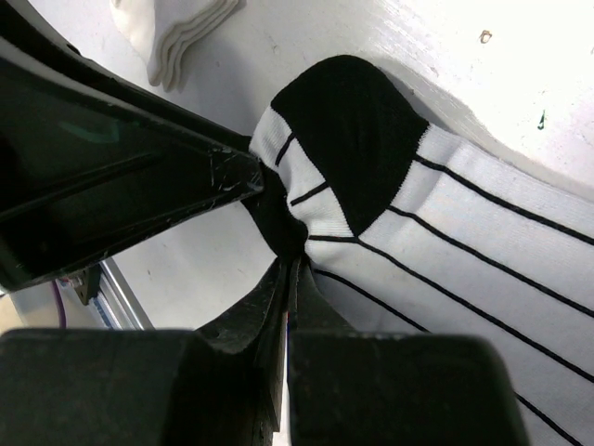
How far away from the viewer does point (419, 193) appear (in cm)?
10.6

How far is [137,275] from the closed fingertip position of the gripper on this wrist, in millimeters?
184

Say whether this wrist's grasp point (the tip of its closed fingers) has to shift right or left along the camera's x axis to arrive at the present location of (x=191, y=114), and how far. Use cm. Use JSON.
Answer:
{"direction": "left", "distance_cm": 3.9}

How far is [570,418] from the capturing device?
9.6 centimetres

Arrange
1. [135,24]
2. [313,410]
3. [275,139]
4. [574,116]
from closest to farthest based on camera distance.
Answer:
[313,410]
[574,116]
[275,139]
[135,24]

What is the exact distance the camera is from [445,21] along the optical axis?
9.7 centimetres

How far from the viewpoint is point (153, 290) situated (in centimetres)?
26.9

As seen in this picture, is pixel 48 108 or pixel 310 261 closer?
pixel 48 108

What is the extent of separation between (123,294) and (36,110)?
0.238 m

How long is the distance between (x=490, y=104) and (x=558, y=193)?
0.093 feet

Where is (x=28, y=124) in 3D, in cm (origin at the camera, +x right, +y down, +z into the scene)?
(-8.1, -2.8, 10.6)

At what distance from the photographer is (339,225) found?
0.124m

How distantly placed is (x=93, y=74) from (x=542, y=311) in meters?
0.160

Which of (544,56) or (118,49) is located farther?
(118,49)

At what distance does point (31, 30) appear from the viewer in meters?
0.121

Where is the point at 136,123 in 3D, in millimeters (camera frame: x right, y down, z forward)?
(-52, -30, 113)

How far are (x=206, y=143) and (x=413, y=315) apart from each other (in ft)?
0.289

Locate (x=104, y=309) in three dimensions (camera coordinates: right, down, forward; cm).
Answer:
(-19.6, 8.7, 35.5)

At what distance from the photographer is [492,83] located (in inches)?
3.69

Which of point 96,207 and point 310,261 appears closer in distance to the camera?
point 96,207

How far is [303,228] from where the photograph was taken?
0.139 m

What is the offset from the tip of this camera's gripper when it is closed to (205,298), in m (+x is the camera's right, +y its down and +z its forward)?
(-0.055, 0.029, 0.072)

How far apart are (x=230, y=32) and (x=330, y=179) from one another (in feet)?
0.268

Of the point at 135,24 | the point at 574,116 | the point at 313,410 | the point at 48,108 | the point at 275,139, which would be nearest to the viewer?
the point at 313,410

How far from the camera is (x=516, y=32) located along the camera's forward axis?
0.088 meters

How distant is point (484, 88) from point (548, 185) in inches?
1.17

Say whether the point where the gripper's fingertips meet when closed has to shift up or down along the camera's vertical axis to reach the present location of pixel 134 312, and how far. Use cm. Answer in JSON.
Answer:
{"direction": "down", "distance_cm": 5.8}
